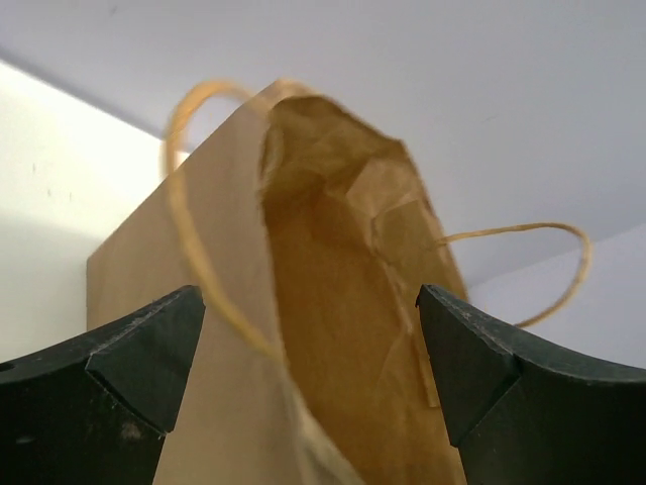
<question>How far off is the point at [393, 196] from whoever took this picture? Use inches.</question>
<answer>It's 12.1in away.</answer>
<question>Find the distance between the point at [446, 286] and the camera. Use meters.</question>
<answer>0.285m, roughly.</answer>
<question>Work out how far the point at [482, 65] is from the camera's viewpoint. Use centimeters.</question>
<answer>It's 46.7cm away.</answer>
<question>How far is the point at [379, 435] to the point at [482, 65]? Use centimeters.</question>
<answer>Best guess: 42.4cm.</answer>
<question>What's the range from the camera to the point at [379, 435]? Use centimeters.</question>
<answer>Around 29.4cm.</answer>
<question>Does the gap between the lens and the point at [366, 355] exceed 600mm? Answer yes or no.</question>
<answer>no</answer>
